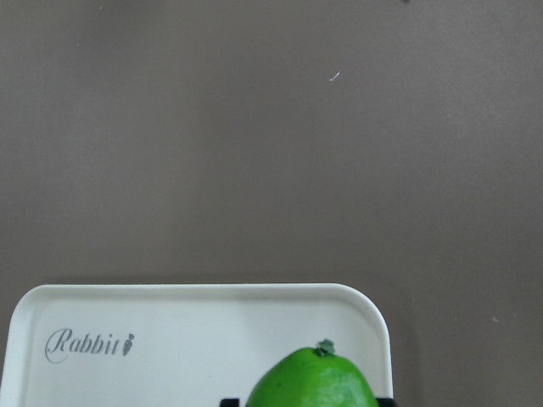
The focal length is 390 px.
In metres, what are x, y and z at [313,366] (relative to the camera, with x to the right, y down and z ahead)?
(0.014, 0.058, 0.138)

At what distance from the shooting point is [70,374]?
31.5cm

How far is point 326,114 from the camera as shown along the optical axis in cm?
29.7

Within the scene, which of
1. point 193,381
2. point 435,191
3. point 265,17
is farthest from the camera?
point 265,17

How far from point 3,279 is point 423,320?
1.191 ft

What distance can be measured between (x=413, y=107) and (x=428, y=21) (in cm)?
6.8

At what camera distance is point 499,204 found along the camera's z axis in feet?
0.809

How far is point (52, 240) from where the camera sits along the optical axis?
13.97 inches

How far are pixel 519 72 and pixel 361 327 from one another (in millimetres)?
199

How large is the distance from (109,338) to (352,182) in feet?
0.740

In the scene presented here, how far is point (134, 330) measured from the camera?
306 mm

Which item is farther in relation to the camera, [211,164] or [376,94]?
[211,164]

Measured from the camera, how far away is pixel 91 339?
1.038 feet

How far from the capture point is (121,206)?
1.111 feet

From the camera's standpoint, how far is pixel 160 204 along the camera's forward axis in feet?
1.071

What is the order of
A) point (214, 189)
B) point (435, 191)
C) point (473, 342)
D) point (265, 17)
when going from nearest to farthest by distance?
1. point (473, 342)
2. point (435, 191)
3. point (214, 189)
4. point (265, 17)

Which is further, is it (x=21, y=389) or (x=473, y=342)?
(x=21, y=389)

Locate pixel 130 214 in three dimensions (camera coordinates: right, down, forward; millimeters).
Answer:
(-121, 10, 334)

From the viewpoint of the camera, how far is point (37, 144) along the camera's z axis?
0.388 metres

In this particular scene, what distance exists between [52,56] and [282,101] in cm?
26.9

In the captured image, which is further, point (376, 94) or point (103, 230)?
point (103, 230)

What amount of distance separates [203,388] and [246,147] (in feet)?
0.597

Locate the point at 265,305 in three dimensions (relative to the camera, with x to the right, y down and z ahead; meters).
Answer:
(-0.005, 0.073, 0.277)
